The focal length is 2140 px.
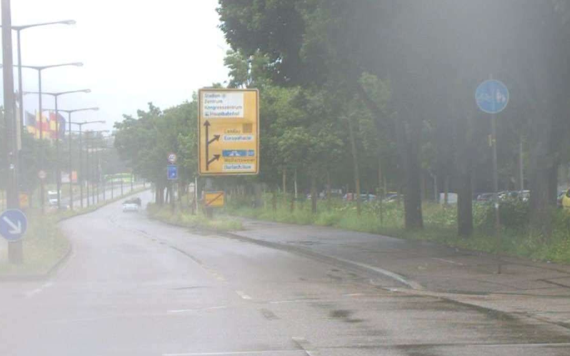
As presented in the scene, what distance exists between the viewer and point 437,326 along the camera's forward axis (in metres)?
23.3

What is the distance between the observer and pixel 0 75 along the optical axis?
3918 cm

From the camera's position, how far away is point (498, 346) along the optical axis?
65.6 ft

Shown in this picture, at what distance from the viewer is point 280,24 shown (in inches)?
2473

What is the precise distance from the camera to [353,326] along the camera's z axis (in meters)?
23.4

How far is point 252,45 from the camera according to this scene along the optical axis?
66.2 meters

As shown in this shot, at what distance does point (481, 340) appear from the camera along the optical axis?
21.1 m

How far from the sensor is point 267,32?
66.0 metres

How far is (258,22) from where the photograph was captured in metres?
65.7
